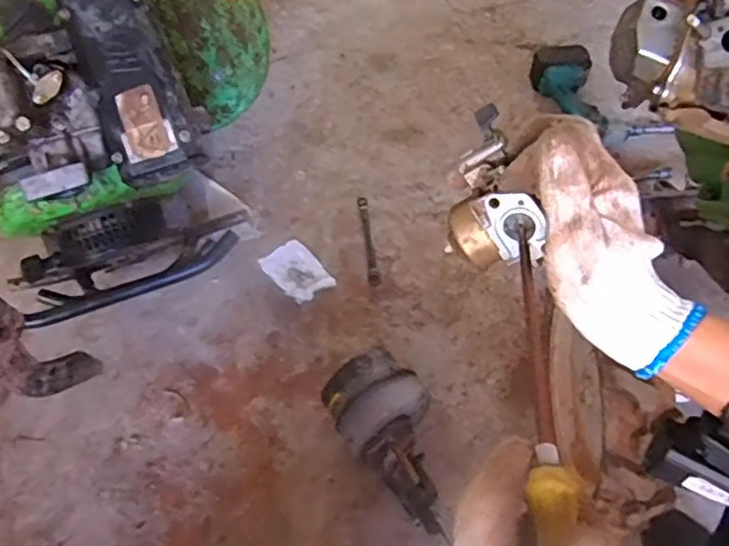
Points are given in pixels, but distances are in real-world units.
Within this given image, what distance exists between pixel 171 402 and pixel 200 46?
56.9 cm

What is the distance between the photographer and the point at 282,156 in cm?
130.2

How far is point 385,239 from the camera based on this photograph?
3.865 ft

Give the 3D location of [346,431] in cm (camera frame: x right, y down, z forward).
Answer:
(-2.4, 20.8, 87.7)

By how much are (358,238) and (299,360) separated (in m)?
0.27

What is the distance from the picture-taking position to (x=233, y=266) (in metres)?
1.16

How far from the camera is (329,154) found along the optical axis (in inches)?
50.96

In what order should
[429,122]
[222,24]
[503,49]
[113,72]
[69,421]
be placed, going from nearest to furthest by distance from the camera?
1. [113,72]
2. [69,421]
3. [222,24]
4. [429,122]
5. [503,49]

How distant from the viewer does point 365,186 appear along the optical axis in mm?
1254

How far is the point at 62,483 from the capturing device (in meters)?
0.90

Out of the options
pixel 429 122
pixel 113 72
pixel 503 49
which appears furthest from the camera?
pixel 503 49

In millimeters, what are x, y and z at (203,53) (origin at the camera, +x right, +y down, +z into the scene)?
(-265, -362, 1074)

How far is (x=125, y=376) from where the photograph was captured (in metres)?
1.02

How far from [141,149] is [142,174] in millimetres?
29

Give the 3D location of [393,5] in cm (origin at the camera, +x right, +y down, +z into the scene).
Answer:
(7.3, -67.4, 163.6)

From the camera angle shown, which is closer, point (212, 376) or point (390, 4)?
point (212, 376)

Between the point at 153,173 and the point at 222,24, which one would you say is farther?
the point at 222,24

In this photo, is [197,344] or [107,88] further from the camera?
[197,344]

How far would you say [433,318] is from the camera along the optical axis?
3.449 feet

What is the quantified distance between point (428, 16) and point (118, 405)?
1.17 meters

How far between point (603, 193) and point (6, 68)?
668 mm

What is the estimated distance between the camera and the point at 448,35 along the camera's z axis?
1.58 metres

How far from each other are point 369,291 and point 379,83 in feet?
1.91
